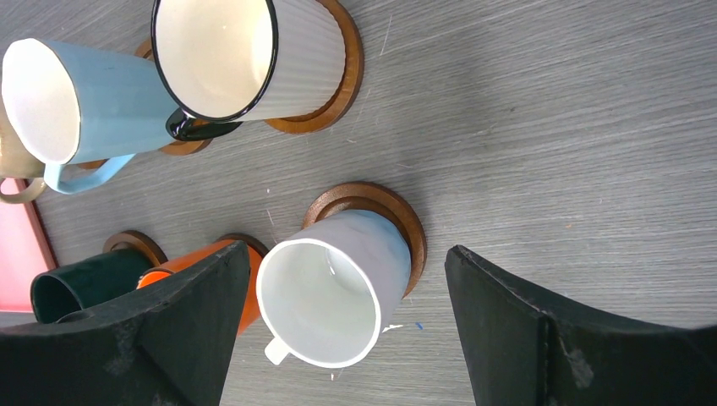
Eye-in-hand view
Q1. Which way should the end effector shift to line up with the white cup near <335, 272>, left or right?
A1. left

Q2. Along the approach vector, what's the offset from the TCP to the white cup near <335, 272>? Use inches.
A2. roughly 3.0 in

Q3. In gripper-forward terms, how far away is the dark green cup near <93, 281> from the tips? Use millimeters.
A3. roughly 93 mm

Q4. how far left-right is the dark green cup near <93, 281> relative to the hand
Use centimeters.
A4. 25.6 cm left

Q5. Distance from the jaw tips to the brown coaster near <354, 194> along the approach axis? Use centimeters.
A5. roughly 11.5 cm

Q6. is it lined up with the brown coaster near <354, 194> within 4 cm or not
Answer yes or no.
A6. no

